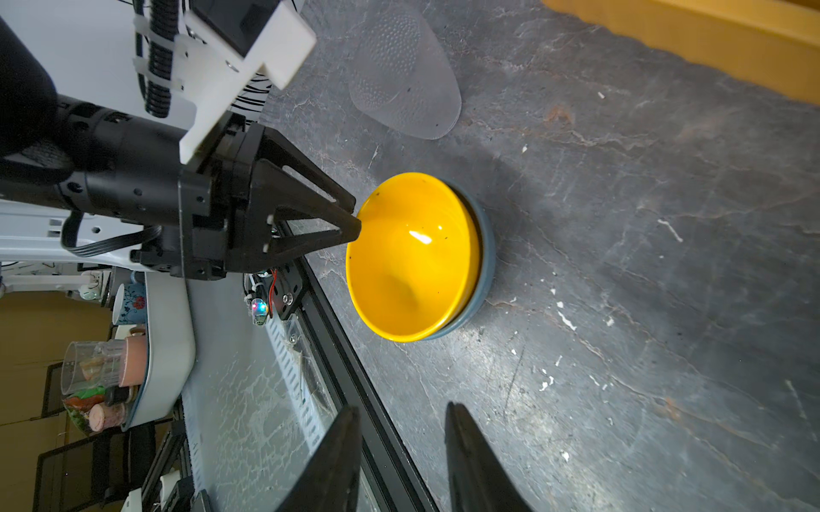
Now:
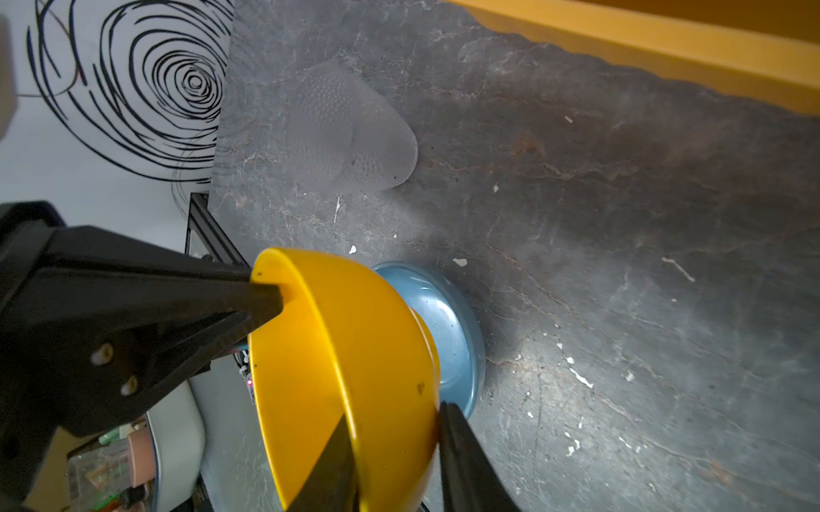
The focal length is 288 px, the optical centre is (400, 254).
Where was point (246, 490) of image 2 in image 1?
[224, 413]
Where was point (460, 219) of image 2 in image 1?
[486, 174]
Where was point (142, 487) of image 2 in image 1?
[128, 389]
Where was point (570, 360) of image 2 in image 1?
[560, 304]
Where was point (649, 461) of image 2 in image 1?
[612, 397]
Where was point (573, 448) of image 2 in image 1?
[546, 384]
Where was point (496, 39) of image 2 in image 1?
[552, 21]
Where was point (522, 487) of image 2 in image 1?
[493, 417]
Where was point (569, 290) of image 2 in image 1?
[571, 242]
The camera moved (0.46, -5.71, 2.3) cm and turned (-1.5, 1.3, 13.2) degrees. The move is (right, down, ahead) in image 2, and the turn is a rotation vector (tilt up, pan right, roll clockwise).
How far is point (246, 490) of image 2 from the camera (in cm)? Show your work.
Same point in image 1: (224, 413)
Lens distortion: small, but non-square pixels can throw off triangulation
Depth ~ 47.1 cm
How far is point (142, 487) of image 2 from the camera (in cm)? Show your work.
Same point in image 1: (128, 389)
Lens distortion: small, but non-square pixels can throw off triangulation
Depth ~ 54.8 cm
